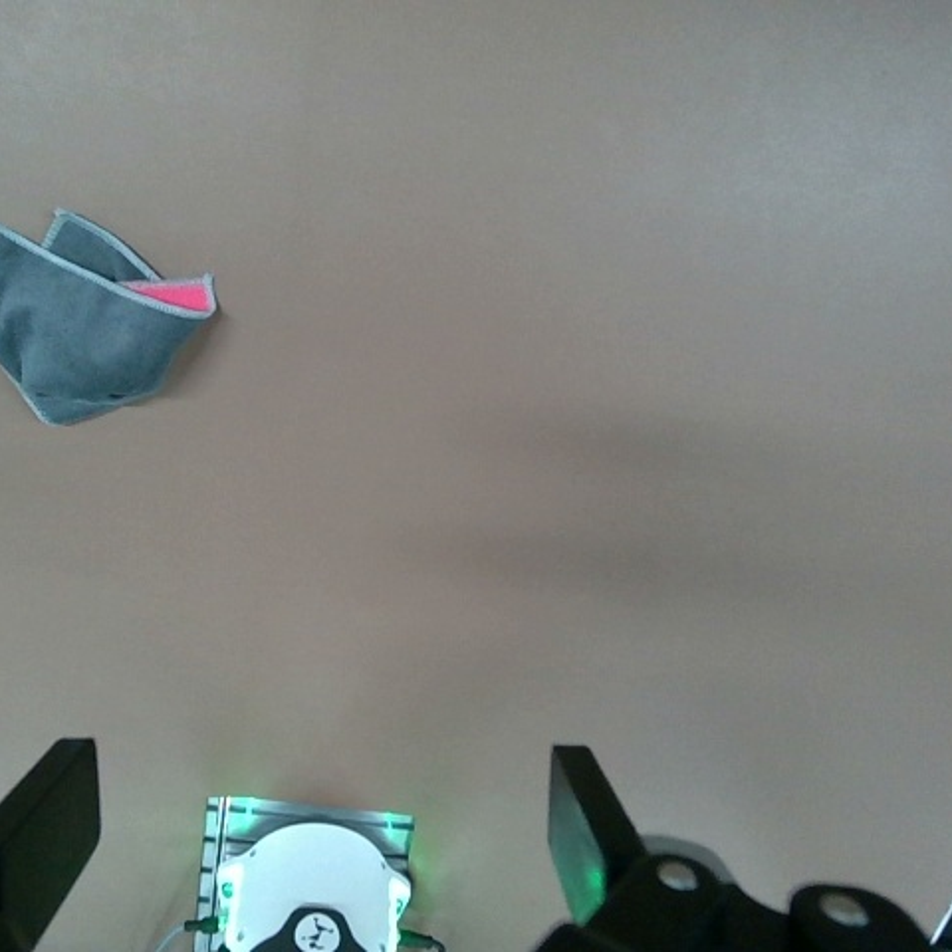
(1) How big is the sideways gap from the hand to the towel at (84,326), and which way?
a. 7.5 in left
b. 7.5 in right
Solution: a
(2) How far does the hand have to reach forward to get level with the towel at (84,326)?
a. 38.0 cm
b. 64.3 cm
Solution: a
